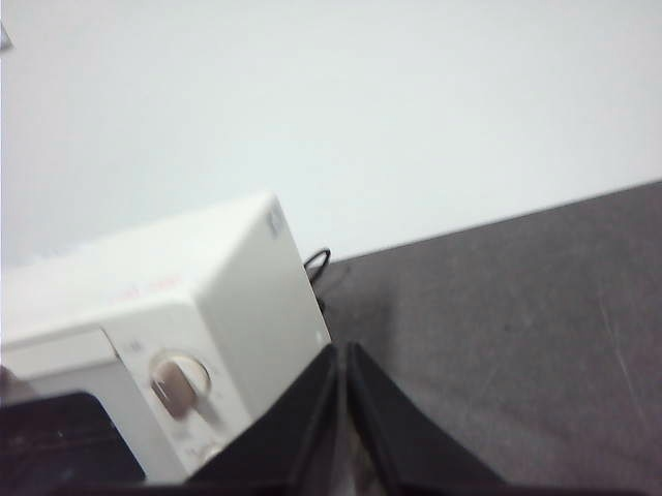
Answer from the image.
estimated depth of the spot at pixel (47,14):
0.677 meters.
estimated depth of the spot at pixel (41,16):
0.678 meters.
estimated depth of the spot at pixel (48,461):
0.388 meters.
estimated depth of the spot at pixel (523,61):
0.645 meters.
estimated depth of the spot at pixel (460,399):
0.417 meters.
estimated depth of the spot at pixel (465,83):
0.663 meters.
